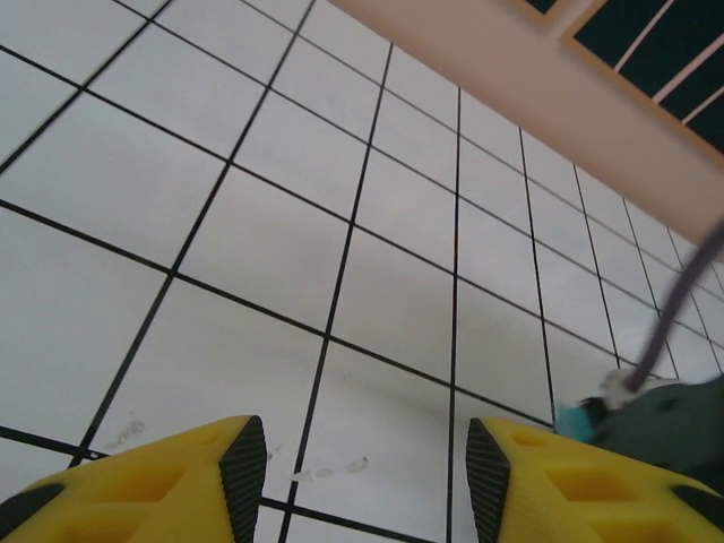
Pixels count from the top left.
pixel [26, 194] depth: 0.235 meters
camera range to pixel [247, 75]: 0.371 meters
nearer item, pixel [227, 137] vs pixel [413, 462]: pixel [413, 462]
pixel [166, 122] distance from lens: 0.305 meters
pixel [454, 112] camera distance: 0.516 meters
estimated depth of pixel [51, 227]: 0.233 meters
